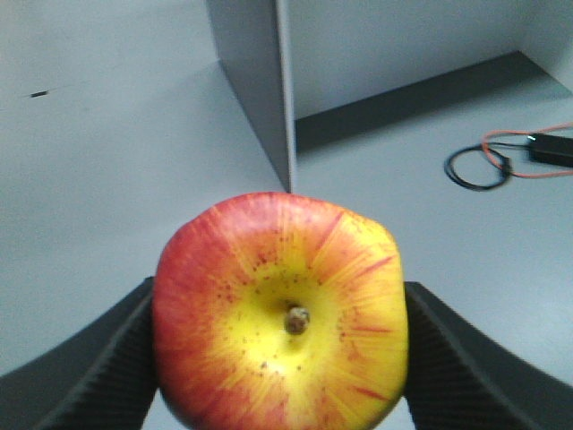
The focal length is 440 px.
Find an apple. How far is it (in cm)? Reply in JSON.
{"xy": [282, 313], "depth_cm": 10.4}
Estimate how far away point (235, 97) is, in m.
1.69
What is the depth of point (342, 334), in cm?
11.0
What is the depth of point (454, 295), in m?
1.17
